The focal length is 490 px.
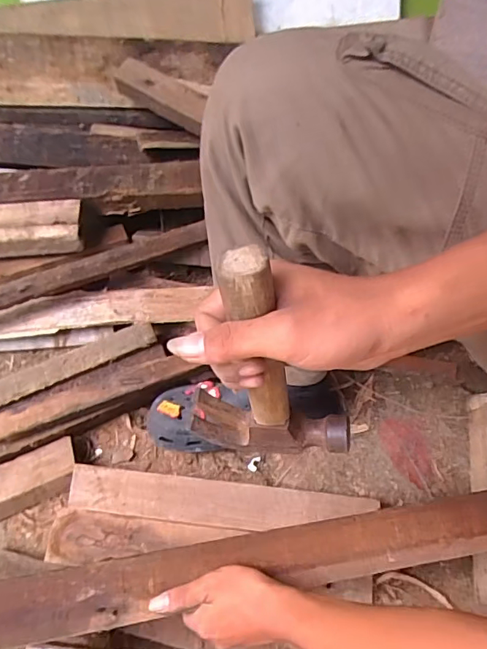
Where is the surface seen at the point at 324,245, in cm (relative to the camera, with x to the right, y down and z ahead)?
(6.0, -5.8, 35.8)

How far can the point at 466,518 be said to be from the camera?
52.5 cm

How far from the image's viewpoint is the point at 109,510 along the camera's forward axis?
60.5cm

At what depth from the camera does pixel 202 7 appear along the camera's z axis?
0.74 m

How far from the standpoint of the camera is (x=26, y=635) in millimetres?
453

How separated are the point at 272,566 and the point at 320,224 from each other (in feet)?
1.13

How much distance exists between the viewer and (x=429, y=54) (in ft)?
1.00

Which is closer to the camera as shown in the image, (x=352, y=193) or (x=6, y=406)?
(x=352, y=193)

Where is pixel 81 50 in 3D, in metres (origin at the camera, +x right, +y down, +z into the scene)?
(-0.248, -0.419, 0.743)

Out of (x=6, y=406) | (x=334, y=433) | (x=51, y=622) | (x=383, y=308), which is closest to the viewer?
(x=383, y=308)

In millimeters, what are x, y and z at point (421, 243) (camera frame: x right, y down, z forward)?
(122, -56, 333)

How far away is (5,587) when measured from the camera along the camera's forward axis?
0.47 metres

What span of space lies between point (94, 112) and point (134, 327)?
36.3 cm

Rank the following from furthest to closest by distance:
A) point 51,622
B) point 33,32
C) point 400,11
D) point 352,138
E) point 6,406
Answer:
point 400,11 > point 33,32 > point 6,406 > point 51,622 > point 352,138

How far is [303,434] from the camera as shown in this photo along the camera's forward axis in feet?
1.26

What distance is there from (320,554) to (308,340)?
1.115ft

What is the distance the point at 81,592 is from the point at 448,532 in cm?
38.0

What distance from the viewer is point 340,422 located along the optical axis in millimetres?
386

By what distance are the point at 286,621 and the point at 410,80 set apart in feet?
1.34

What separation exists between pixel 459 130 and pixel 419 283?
11.3 cm

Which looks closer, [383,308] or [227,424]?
[383,308]

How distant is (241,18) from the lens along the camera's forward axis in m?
0.76

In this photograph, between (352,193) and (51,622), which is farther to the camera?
(51,622)
